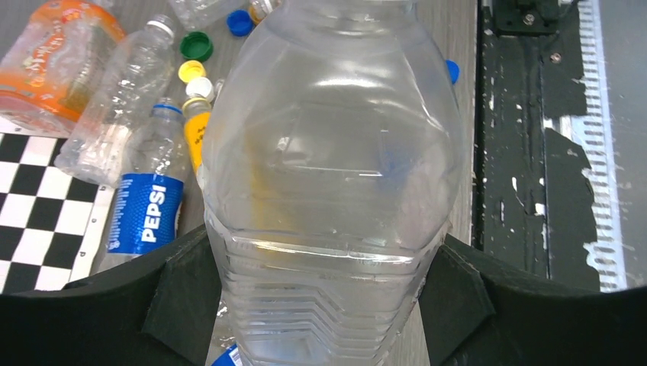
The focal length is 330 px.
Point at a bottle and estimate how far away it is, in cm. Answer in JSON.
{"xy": [91, 159], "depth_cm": 32.4}
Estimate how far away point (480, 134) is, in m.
0.36
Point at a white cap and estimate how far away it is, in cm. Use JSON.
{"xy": [198, 87], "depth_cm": 38.4}
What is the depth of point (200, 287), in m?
0.11
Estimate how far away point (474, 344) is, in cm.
8.5
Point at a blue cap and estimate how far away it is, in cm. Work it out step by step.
Pixel: (239, 19)
Edge pixels: (229, 29), (250, 18)
Apparent size = √((250 − 229)² + (29 − 18)²) = 24 px
Real size ≈ 3.1 cm
Distance from the camera = focal length × real size / apparent size = 330 × 3.1 / 24 = 42.6 cm
